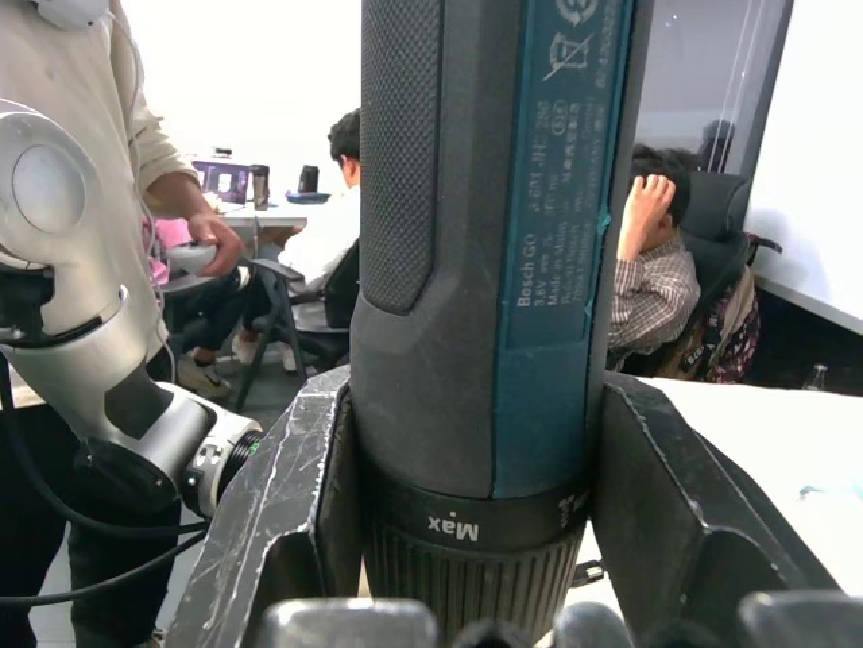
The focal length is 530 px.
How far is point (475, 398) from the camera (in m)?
0.067
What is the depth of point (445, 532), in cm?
7.5
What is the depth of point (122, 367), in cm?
30.3
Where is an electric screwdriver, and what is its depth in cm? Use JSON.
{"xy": [502, 101], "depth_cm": 5.7}
